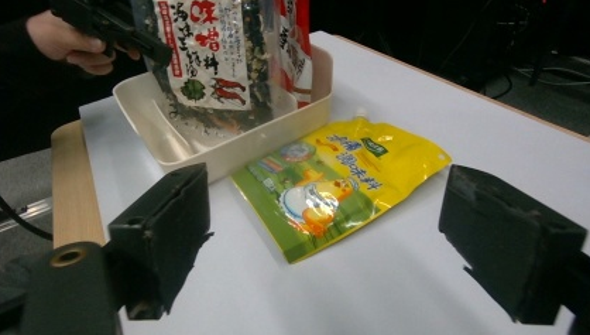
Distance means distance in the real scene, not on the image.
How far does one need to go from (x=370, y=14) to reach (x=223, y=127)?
1.40 m

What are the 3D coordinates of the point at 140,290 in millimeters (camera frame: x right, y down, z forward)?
(-33, 26, 65)

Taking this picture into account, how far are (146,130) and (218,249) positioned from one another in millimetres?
195

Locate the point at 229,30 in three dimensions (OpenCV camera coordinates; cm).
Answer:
(-6.5, -13.7, 30.5)

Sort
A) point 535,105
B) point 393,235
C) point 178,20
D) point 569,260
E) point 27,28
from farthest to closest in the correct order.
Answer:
point 535,105 → point 27,28 → point 178,20 → point 393,235 → point 569,260

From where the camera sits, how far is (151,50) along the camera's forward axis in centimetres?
33.0

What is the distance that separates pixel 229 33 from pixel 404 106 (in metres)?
0.26

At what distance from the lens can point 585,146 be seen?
0.34 metres

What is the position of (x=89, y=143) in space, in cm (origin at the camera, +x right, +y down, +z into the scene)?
(-29.3, -3.4, 43.4)

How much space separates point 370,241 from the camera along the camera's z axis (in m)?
0.28

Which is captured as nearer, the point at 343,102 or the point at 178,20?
the point at 178,20

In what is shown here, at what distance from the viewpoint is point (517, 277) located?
0.06m

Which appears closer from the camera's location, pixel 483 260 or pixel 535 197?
pixel 483 260

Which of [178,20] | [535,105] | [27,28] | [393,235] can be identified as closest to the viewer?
[393,235]

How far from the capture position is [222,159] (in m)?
0.33

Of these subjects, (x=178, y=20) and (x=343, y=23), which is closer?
(x=178, y=20)

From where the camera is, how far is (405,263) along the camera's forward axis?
25.6 centimetres

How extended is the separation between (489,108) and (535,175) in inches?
5.16

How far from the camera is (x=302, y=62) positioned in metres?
0.33

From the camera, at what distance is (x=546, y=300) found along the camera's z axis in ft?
0.20

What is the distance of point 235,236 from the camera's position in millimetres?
293

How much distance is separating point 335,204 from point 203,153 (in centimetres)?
14.0

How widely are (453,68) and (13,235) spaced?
2036 mm
